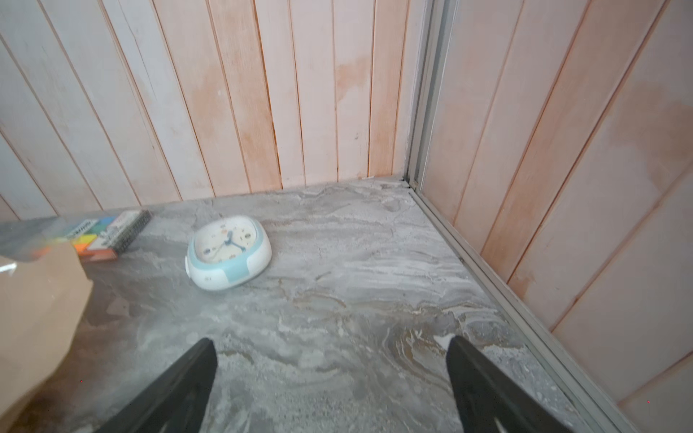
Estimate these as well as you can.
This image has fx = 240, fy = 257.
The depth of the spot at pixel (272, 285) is 29.3 centimetres.
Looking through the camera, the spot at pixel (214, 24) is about 36.5 centimetres away.
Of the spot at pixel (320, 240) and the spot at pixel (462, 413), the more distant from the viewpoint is the spot at pixel (320, 240).
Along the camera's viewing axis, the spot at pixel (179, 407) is 7.2 centimetres out.
